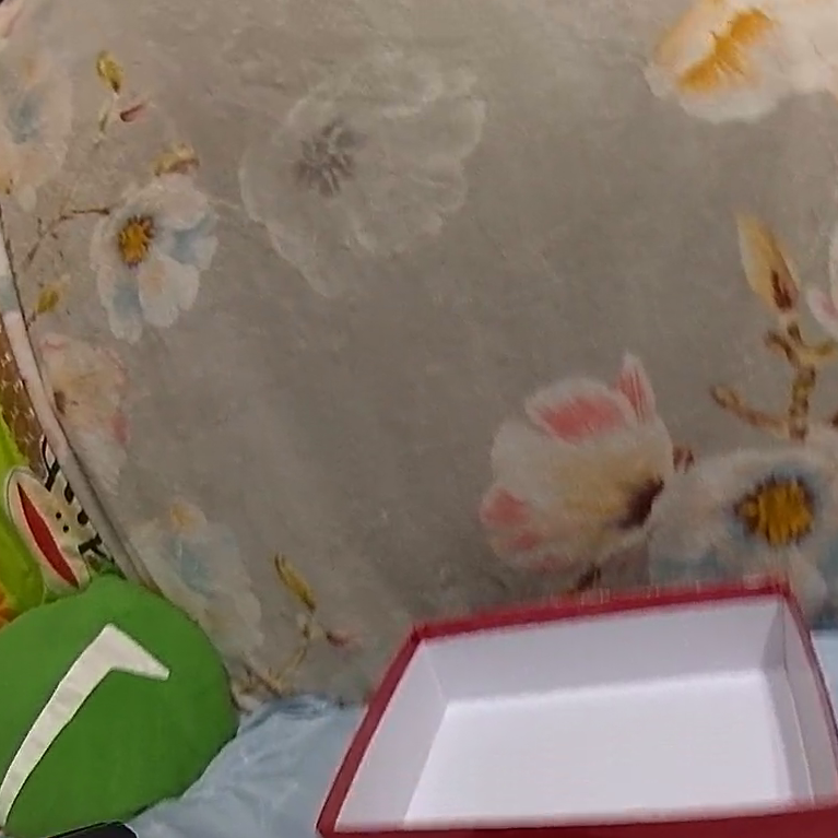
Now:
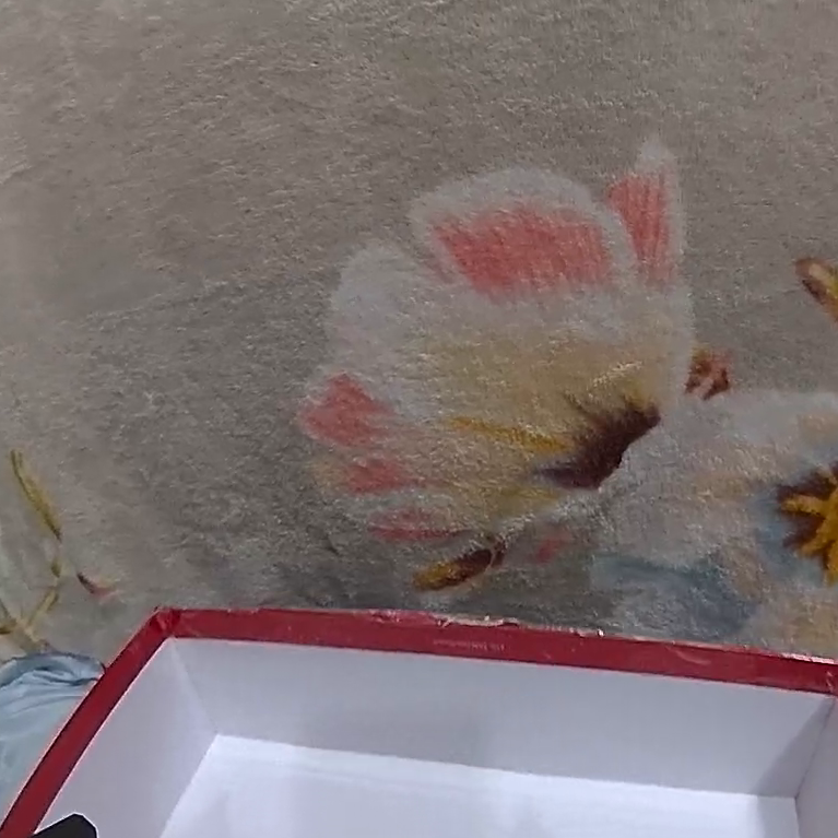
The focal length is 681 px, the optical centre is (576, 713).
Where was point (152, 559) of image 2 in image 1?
[384, 614]
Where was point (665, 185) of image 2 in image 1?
[638, 372]
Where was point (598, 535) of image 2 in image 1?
[649, 552]
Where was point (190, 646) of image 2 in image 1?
[435, 645]
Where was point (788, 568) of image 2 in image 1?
[750, 546]
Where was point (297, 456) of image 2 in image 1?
[480, 536]
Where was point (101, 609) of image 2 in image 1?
[342, 655]
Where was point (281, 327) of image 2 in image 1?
[465, 469]
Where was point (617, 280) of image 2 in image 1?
[628, 422]
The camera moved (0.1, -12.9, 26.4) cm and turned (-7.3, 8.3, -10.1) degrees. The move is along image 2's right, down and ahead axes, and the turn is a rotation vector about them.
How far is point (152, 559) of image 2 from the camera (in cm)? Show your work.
Match in image 1: (384, 614)
Lens distortion: too large to triangulate
Depth ≈ 35.1 cm
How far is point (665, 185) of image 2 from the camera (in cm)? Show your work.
Match in image 1: (638, 372)
Lens distortion: too large to triangulate
Depth ≈ 18.8 cm
